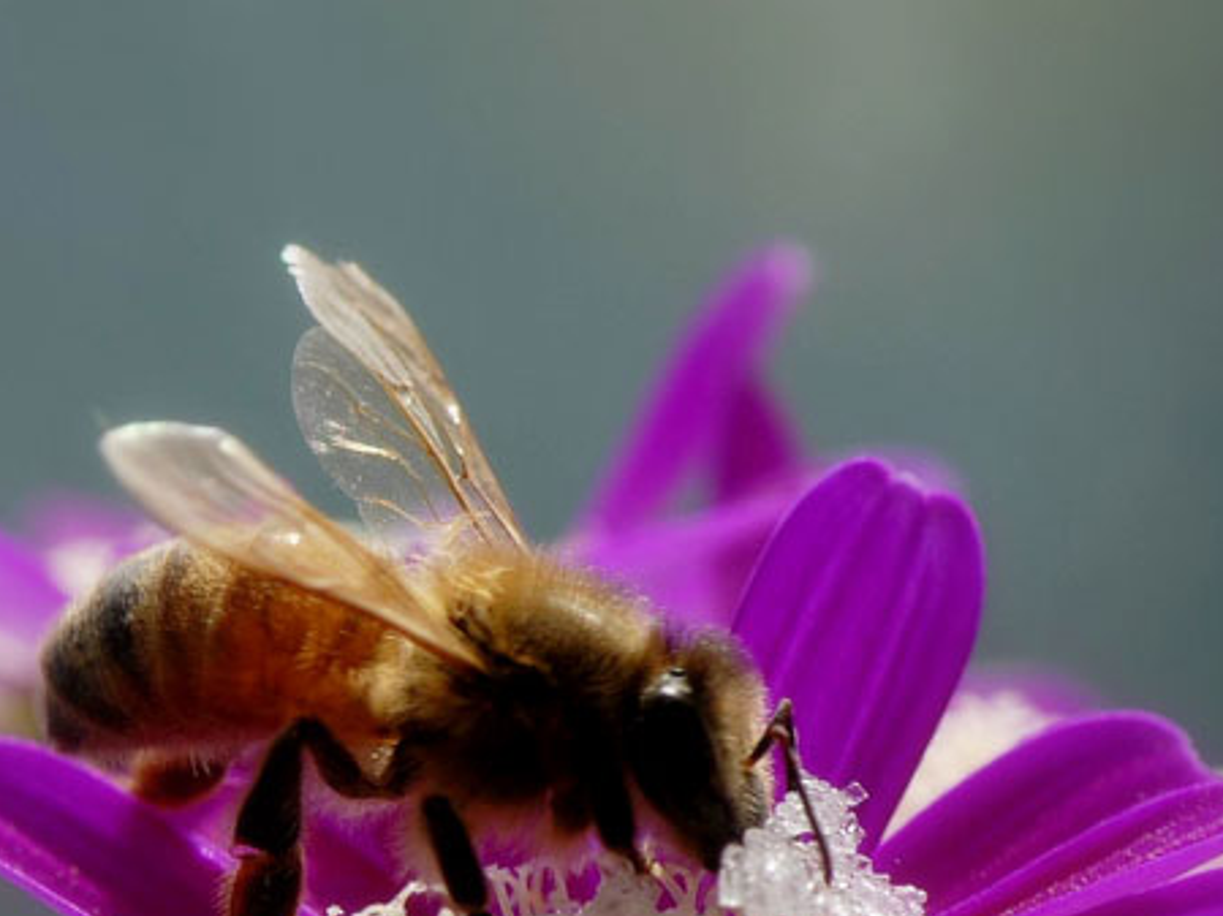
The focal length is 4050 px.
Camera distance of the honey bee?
0.072 m.
